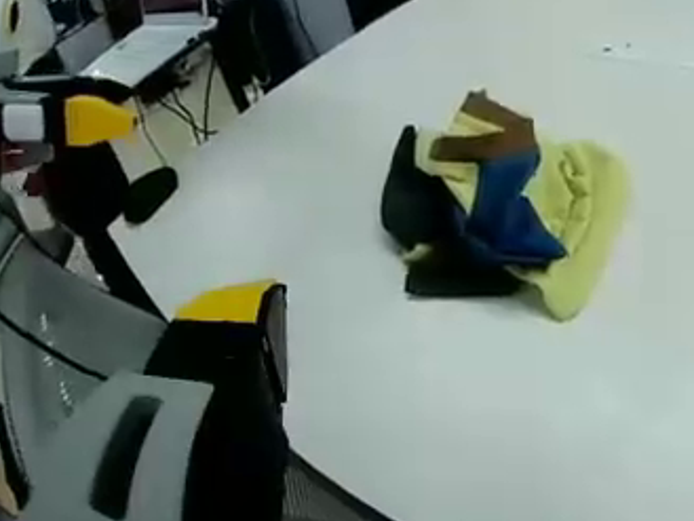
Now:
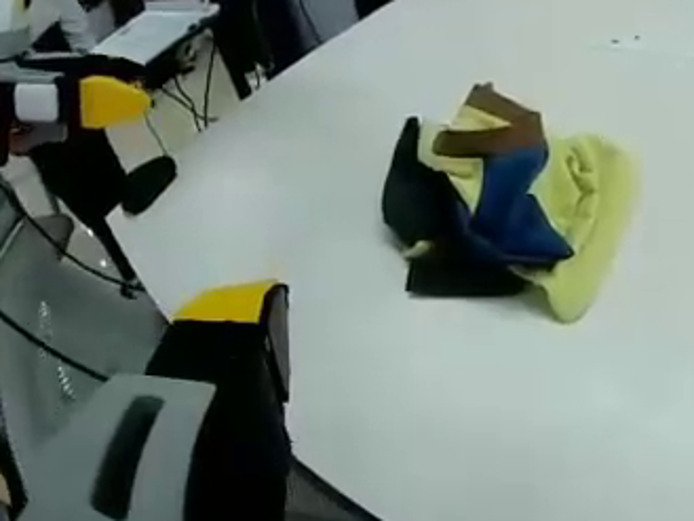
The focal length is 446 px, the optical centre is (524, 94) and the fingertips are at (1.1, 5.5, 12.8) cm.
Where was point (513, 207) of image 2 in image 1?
[508, 210]
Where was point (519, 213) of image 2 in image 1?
[514, 216]
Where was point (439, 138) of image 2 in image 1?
[436, 144]
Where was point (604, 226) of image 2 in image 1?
[597, 228]
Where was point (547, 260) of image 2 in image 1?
[541, 260]
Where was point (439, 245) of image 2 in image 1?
[437, 248]
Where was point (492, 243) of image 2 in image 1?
[488, 245]
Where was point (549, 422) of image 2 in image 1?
[547, 419]
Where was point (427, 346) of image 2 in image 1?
[427, 347]
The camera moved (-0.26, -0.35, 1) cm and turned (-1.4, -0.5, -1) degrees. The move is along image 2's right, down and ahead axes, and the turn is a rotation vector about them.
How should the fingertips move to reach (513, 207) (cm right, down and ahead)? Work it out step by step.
Match in image 1: (508, 210)
Lens distortion: small
With the camera's turn undone = (508, 210) rotated by (1.4, 0.5, 1) degrees = (510, 198)
Parallax in y = 198 − 207 = -9 px, too small to triangulate
Depth by eye ≈ 29.1 cm
Right of the camera ≈ -0.8 cm
Down from the camera ≈ 7.6 cm
From the fingertips = (right, down, depth) − fingertips = (-0.8, 7.6, 29.1) − (1.1, 5.5, 12.8) = (-1.9, 2.1, 16.3) cm
Between the fingers? no
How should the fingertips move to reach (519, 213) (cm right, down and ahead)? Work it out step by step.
Match in image 1: (514, 216)
Lens distortion: small
With the camera's turn undone = (514, 216) rotated by (1.4, 0.5, 1) degrees = (516, 204)
Parallax in y = 204 − 213 = -9 px, too small to triangulate
Depth by eye ≈ 29.8 cm
Right of the camera ≈ -0.4 cm
Down from the camera ≈ 8.2 cm
From the fingertips = (right, down, depth) − fingertips = (-0.4, 8.2, 29.8) − (1.1, 5.5, 12.8) = (-1.5, 2.7, 17.0) cm
Between the fingers? no
